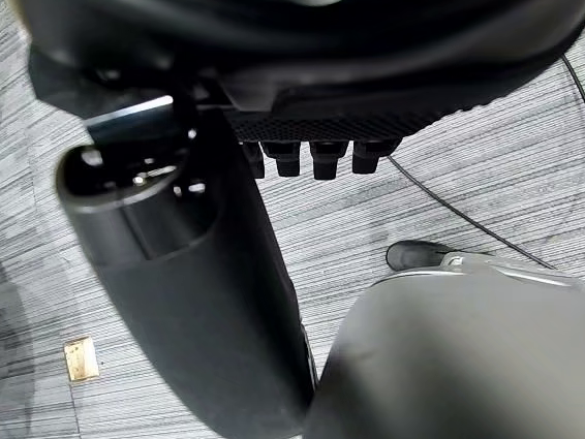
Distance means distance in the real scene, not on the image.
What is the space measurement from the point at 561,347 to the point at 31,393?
4.476ft

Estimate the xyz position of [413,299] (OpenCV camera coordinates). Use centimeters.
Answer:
(5.3, 3.5, 13.3)

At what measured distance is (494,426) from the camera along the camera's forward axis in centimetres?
7.4

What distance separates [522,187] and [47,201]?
125.2 cm

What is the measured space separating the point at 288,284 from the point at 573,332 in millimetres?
117

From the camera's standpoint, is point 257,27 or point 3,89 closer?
point 257,27

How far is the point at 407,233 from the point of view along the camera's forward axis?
597 mm

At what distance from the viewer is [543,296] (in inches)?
5.00

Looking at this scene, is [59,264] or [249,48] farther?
[59,264]

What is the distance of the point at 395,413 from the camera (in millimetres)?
79

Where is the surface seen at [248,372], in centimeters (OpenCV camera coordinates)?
(-0.9, 3.1, 6.3)

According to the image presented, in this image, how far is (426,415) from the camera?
78 millimetres

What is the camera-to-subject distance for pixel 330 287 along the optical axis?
0.649 meters

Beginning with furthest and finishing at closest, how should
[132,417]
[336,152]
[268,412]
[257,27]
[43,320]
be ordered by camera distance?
[43,320] > [132,417] > [336,152] > [268,412] > [257,27]

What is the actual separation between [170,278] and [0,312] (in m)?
1.427

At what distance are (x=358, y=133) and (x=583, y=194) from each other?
0.622 meters

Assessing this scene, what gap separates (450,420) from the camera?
0.077m

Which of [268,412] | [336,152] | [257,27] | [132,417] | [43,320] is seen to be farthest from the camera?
[43,320]

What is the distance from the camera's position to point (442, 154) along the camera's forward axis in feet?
1.897

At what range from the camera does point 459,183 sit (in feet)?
1.852

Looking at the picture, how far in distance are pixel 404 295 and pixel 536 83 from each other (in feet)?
1.971

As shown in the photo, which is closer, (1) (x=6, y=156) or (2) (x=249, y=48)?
(2) (x=249, y=48)

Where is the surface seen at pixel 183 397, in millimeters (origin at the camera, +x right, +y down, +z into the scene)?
(-23, 38, 65)
